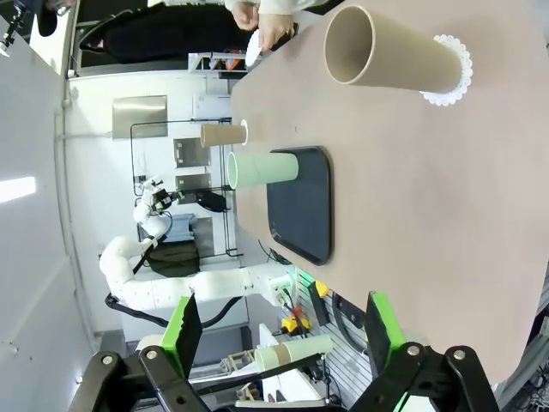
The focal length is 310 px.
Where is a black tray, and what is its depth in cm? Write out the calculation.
Location: (300, 206)
Edges: (298, 148), (300, 255)
Size in the image = √((300 - 298)² + (255 - 148)²) = 107 px
True size ≈ 26.3 cm
Distance = focal length × true size / size in the image = 310 × 26.3 / 107 = 76.2 cm
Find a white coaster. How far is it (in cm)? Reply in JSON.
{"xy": [441, 99], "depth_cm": 34.8}
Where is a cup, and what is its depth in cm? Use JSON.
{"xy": [357, 34], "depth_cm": 30.3}
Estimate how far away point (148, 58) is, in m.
2.252
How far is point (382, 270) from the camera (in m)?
0.503
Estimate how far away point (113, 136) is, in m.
3.889
